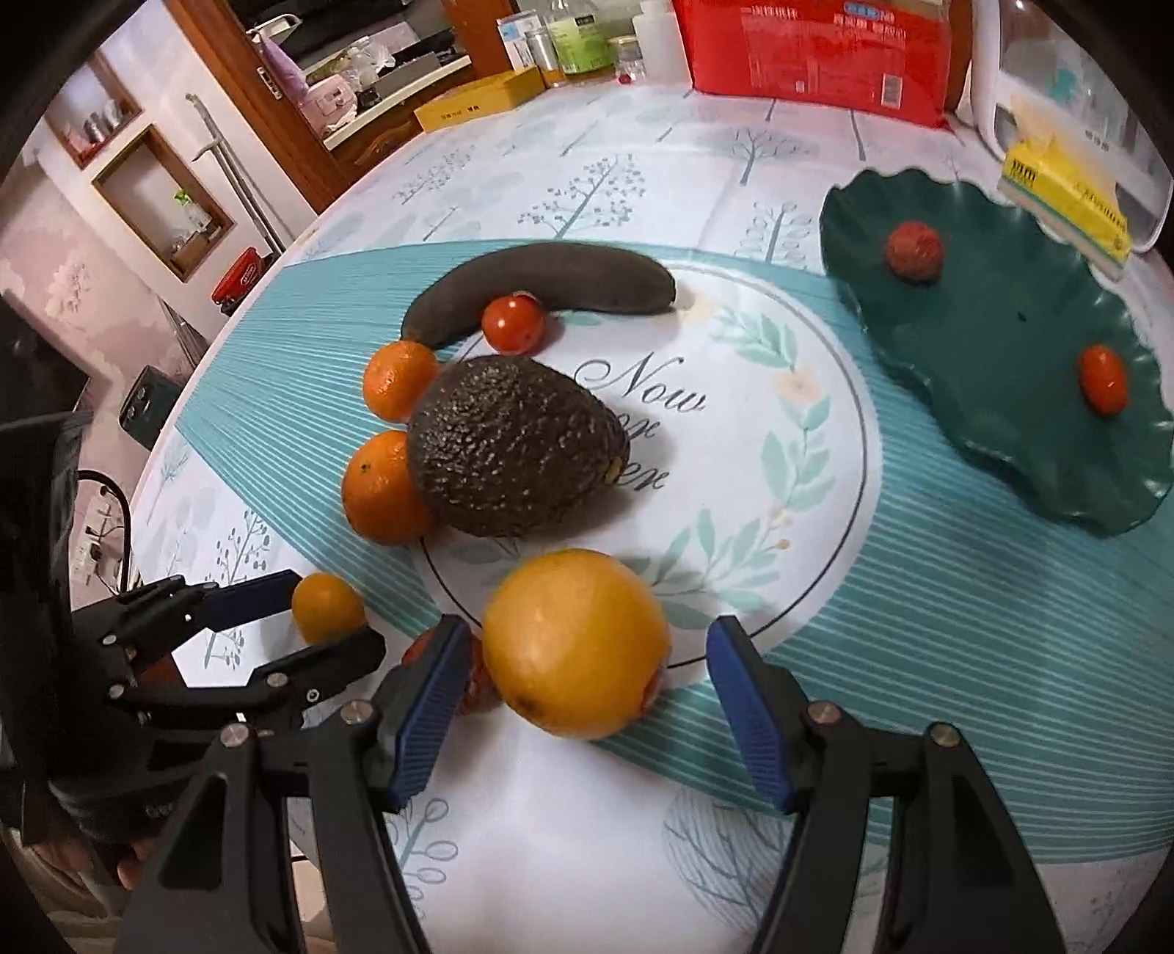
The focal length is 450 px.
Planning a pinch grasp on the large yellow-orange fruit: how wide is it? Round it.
2 inches.
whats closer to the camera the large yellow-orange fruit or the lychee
The large yellow-orange fruit.
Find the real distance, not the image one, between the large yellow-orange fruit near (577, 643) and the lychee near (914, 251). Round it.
9 inches.
